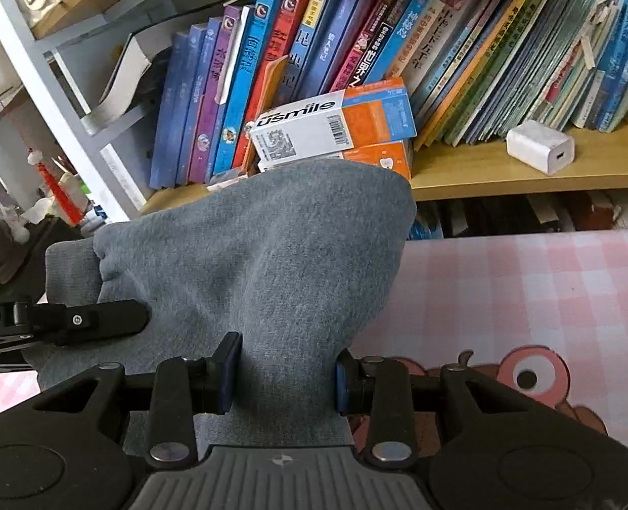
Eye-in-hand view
Input: What depth would a depth sensor at the camera report for the spot at pixel 324,383? Round it. Answer in a sentence.
Output: Its depth is about 4 inches.
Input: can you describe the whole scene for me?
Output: a black gripper is holding up a piece of grey fabric in front of a bookshelf. the shelf has a row of colourful books, a couple of orange and white boxes and a small white adapter on it. below it is a pink and white checked surface with a cartoon character printed on it.
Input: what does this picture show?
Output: a gripper holding a grey cloth over a pink checked surface, with a shelf full of books behind it.
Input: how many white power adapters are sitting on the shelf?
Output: just one
Input: Which object has the greater depth, the spot at pixel 86,161 or the white charger @ 541,146? Answer in a sentence.
Output: The spot at pixel 86,161 sits farther back.
Input: So how far away from us is the spot at pixel 441,399 in this picture? Round it. Tell me briefly.
Output: Roughly 3 inches from the viewpoint.
